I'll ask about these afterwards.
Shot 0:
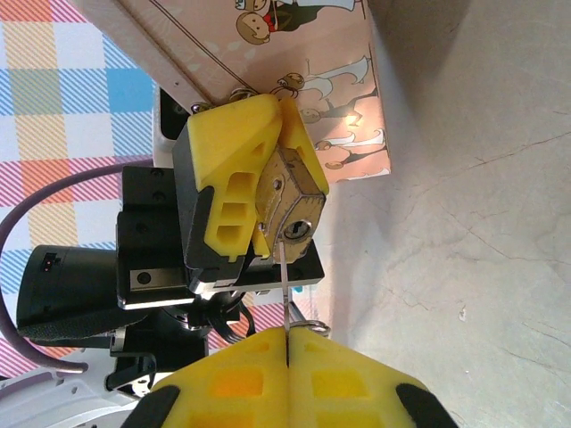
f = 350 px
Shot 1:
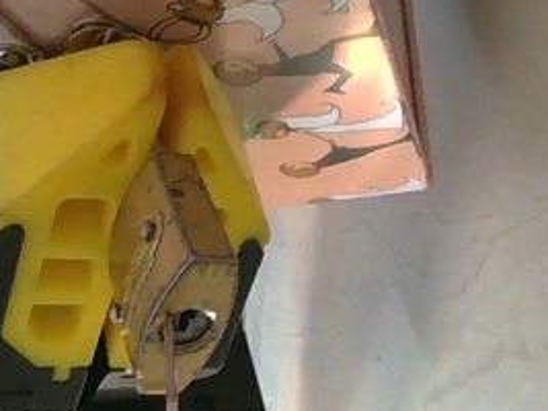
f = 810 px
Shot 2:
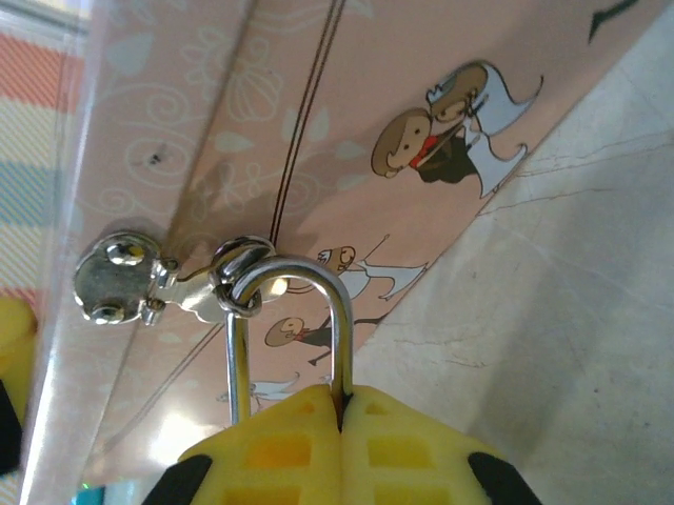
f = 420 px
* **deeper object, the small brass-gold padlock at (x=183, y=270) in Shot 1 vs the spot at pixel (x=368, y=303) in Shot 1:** spot at pixel (x=368, y=303) in Shot 1
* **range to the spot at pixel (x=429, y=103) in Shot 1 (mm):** 305
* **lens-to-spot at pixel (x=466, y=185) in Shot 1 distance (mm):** 282
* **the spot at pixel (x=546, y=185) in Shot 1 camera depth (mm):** 240
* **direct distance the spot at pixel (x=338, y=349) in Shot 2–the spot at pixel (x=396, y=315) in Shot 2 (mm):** 40
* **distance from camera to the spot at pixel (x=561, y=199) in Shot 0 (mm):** 145
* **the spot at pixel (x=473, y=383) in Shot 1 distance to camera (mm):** 284
